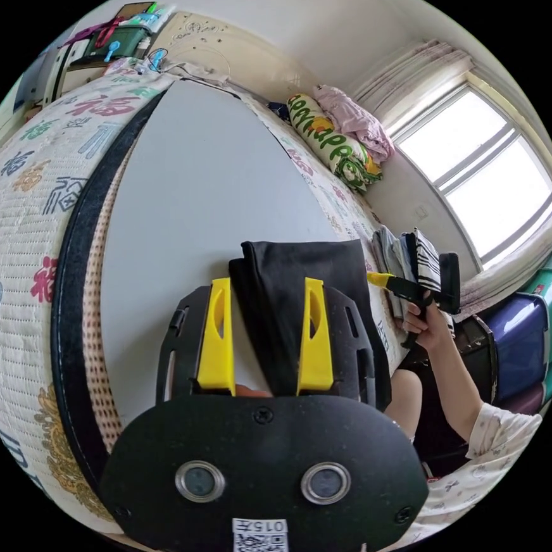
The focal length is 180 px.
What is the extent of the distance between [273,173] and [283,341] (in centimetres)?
49.8

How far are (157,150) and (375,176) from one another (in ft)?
6.362

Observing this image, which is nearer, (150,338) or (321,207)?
(150,338)

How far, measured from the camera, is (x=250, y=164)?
1.480 ft

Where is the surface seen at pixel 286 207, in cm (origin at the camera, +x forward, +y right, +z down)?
(44.2, 2.8, -17.6)

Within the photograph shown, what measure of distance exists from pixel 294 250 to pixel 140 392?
277 mm

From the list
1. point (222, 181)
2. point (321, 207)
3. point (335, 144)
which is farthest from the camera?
point (335, 144)

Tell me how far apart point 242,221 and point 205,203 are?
0.075 m

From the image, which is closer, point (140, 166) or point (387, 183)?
point (140, 166)

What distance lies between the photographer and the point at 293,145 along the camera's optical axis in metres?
1.016

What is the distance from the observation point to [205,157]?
34.7cm

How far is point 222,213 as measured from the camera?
0.978 ft

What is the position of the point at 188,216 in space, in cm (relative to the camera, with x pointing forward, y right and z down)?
(25.1, -13.6, -9.3)

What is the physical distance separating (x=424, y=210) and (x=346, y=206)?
1.088m

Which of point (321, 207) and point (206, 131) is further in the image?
point (321, 207)

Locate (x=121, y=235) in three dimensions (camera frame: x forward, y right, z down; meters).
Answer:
(0.172, -0.197, -0.052)

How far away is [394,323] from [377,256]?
1.100 ft

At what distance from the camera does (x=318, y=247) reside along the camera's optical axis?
12.35 inches

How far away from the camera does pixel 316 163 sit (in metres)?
1.144

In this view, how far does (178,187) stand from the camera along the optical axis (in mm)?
263

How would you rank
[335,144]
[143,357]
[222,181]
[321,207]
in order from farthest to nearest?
1. [335,144]
2. [321,207]
3. [222,181]
4. [143,357]

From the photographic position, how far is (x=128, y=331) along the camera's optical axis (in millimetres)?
139

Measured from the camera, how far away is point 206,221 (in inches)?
10.53
